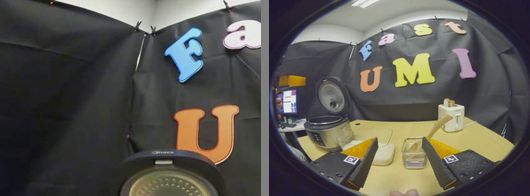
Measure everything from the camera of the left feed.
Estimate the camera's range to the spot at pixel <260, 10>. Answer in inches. The spot at pixel <260, 10> sits about 30.4 in away.
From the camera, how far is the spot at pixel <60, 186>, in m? Close to 0.832 m.
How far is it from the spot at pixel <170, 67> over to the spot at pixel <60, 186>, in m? My estimate is 0.884 m.
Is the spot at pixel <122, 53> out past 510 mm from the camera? yes
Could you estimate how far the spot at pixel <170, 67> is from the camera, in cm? It's 108.0 cm away.
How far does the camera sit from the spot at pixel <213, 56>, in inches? Somewhere near 35.4 in.
